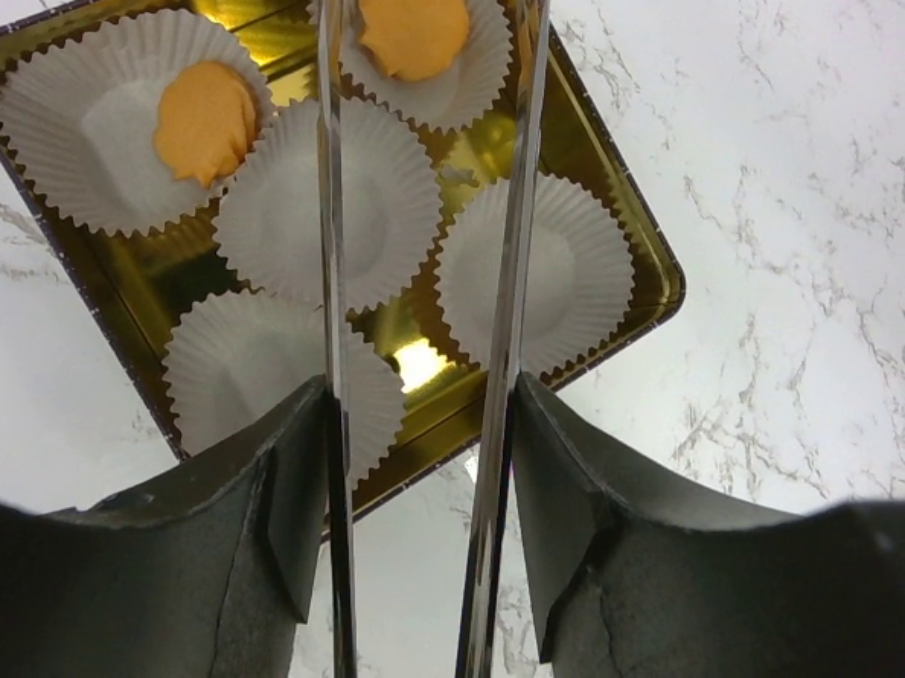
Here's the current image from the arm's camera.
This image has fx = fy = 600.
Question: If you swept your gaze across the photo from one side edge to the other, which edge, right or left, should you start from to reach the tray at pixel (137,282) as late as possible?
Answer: Right.

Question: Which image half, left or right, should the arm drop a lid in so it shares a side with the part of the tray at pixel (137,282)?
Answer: Left.

